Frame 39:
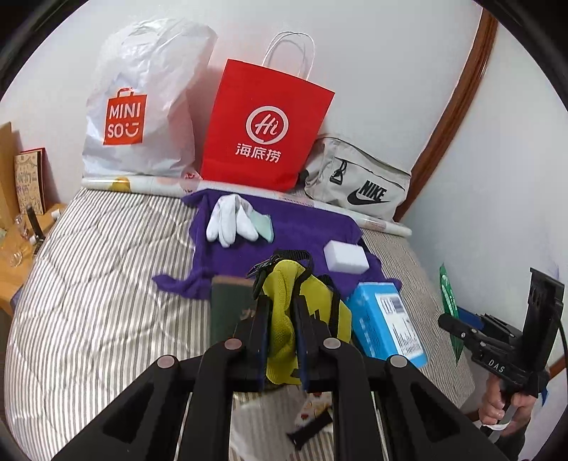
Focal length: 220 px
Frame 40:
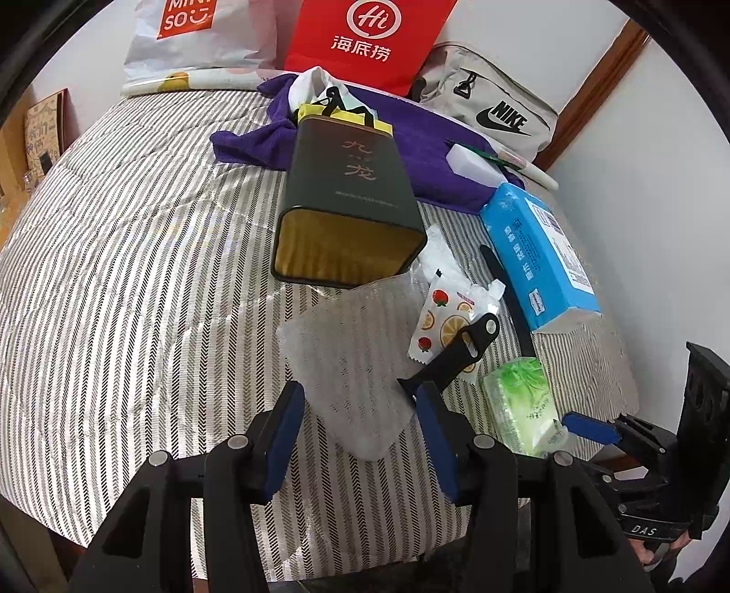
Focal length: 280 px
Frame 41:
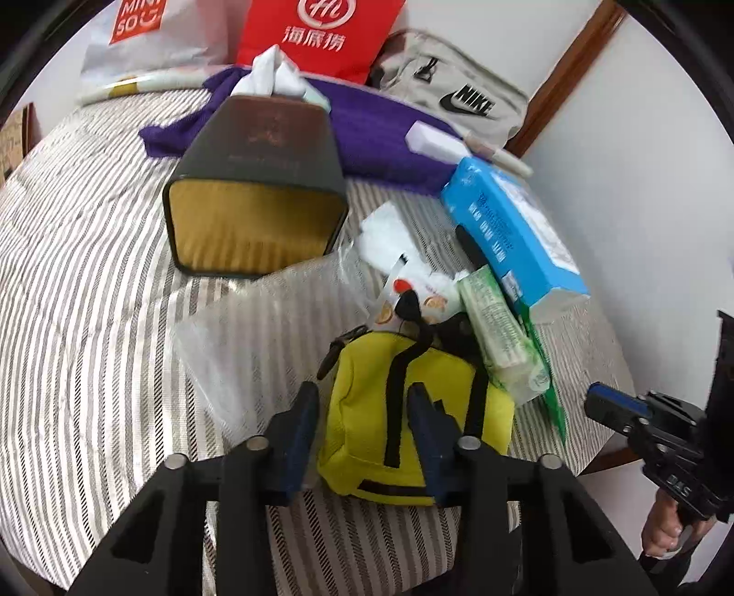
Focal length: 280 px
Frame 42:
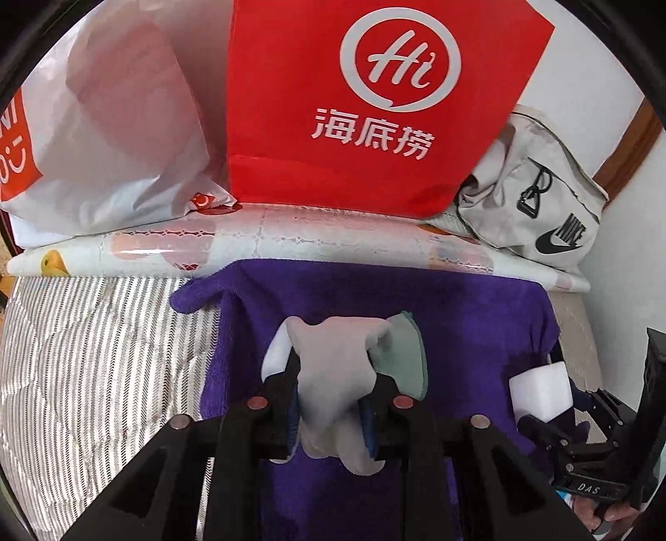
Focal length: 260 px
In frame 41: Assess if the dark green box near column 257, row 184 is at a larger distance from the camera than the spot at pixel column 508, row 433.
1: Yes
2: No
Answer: 2
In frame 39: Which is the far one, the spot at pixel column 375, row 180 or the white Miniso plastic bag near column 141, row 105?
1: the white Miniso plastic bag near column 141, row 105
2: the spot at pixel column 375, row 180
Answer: 2
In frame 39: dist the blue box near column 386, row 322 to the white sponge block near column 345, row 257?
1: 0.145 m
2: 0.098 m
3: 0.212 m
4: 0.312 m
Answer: 1
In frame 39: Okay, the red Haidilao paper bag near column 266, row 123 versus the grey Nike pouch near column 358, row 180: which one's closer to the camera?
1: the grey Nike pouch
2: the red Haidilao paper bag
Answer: 2
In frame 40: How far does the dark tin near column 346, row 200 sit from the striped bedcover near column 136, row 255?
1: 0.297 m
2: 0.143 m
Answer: 2
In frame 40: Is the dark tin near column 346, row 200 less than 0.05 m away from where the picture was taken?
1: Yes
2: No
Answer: 2
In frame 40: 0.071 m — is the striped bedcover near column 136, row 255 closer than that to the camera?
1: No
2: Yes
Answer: 1
